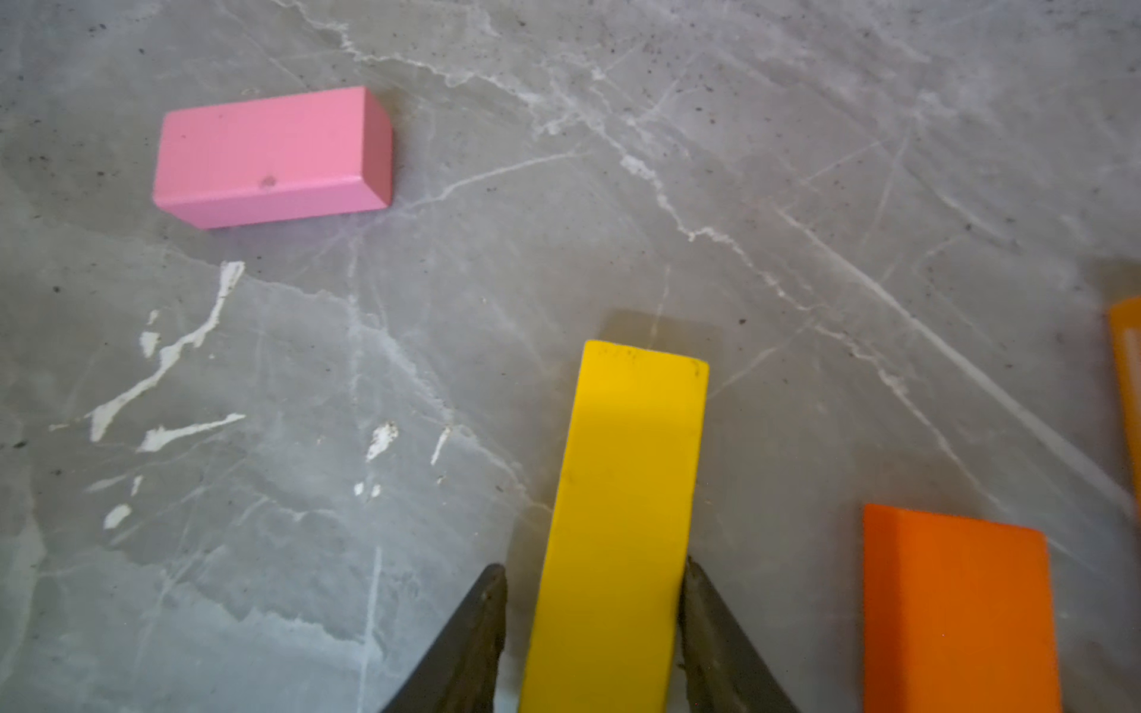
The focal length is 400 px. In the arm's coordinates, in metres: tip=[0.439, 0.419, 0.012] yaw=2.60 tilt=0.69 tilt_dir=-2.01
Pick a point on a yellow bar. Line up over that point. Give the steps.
Yellow bar: at (629, 463)
Where the gripper would land: (584, 587)
Offset right in the picture ≈ 0.010 m
Offset up in the picture ≈ 0.027 m
Picture right, in the arm's axes = (cos(yaw), sin(yaw)) = (cos(2.60), sin(2.60)) = (-0.857, 0.516)
Picture up, in the arm's axes = (-sin(yaw), cos(yaw)) = (-0.516, -0.857)
Move = offset right × picture right + offset up × picture up = 0.010 × (-0.857, 0.516) + 0.027 × (-0.516, -0.857) = (-0.023, -0.018) m
Goal = tip + move = (0.439, 0.419) + (-0.023, -0.018) = (0.416, 0.401) m
Length of the move = √((-0.023)² + (-0.018)²) = 0.029 m
Lined up before the move (within 0.02 m)? 0.029 ≥ 0.02, so no
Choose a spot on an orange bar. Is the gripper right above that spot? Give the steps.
Orange bar: at (957, 610)
Where the gripper would land: (584, 587)
Offset right in the picture ≈ 0.073 m
Offset up in the picture ≈ 0.002 m
Picture right, in the arm's axes = (cos(yaw), sin(yaw)) = (cos(2.60), sin(2.60)) = (-0.857, 0.516)
Picture up, in the arm's axes = (-sin(yaw), cos(yaw)) = (-0.516, -0.857)
Move = offset right × picture right + offset up × picture up = 0.073 × (-0.857, 0.516) + 0.002 × (-0.516, -0.857) = (-0.064, 0.036) m
Goal = tip + move = (0.439, 0.419) + (-0.064, 0.036) = (0.375, 0.455) m
Length of the move = √((-0.064)² + 0.036²) = 0.073 m
Lined up (within 0.02 m)? 0.073 ≥ 0.02, so no
